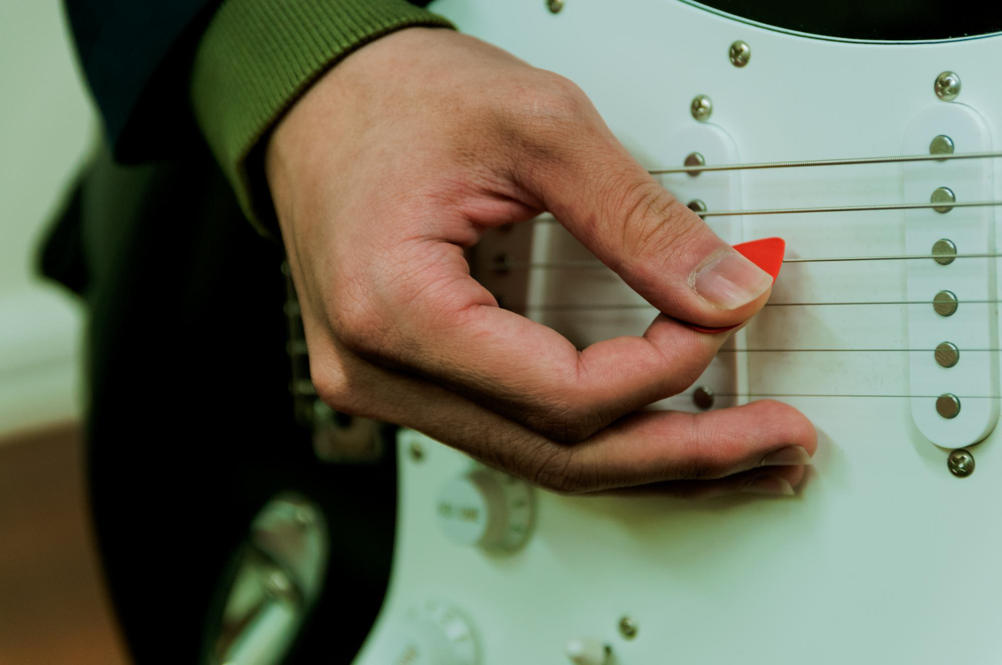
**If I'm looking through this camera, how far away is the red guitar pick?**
about 8.4 inches

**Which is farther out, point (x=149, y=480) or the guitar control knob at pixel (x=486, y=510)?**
point (x=149, y=480)

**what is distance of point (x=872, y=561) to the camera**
about 8.7 inches

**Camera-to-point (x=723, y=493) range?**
about 9.1 inches

